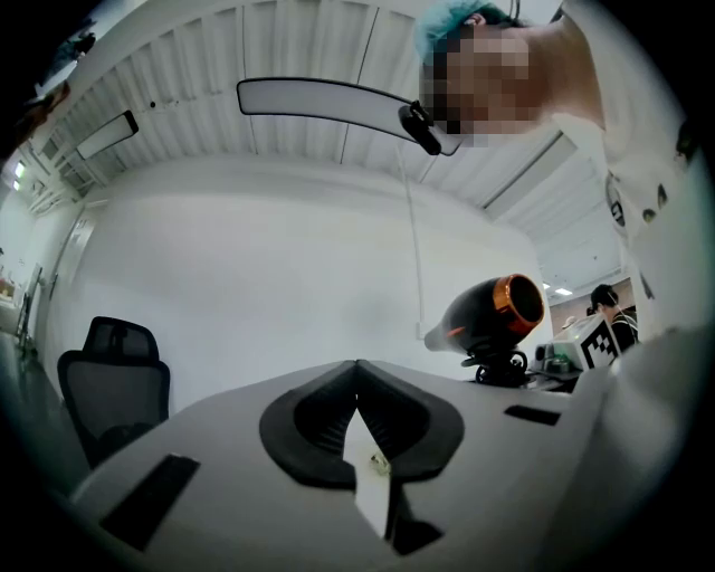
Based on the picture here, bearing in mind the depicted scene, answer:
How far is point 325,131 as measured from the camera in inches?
39.35

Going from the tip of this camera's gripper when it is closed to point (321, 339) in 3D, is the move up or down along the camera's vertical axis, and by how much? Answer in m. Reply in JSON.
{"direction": "down", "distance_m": 0.222}

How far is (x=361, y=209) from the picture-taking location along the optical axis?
1.13 m

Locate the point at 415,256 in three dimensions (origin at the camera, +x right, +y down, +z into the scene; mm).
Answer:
(390, -180, 1087)

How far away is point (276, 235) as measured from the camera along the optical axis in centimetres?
93.7

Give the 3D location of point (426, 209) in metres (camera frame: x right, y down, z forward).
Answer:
(0.580, -0.619, 1.286)

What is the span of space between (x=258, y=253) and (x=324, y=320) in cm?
53.8

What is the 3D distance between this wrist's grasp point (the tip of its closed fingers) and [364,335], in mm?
767

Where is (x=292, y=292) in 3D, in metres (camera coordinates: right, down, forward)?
(-0.338, 0.047, 0.847)

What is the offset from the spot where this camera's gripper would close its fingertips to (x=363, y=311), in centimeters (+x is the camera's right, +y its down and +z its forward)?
(2.8, 9.6, 77.9)

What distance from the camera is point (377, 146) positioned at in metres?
1.10

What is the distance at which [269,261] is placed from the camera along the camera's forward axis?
87.3cm

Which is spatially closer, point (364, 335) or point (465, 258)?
point (364, 335)

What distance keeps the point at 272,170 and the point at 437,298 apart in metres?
1.56

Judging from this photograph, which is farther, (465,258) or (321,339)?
(465,258)

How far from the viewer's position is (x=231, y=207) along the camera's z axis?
0.94m

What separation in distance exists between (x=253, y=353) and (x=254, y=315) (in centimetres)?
18.7

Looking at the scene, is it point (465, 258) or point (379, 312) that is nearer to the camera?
point (379, 312)

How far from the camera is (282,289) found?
839 mm

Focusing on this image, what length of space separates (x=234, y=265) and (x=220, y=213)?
439mm

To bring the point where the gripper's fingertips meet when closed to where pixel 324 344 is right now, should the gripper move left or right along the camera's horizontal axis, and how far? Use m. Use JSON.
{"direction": "left", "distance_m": 0.166}

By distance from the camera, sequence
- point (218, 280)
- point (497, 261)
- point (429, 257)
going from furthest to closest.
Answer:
point (497, 261), point (429, 257), point (218, 280)

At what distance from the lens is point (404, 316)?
3.035 feet

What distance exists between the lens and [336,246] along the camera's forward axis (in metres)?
0.99

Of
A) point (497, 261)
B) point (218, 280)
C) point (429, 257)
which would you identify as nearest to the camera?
point (218, 280)

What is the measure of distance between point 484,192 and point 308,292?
1840mm

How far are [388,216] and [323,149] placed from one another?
783 mm
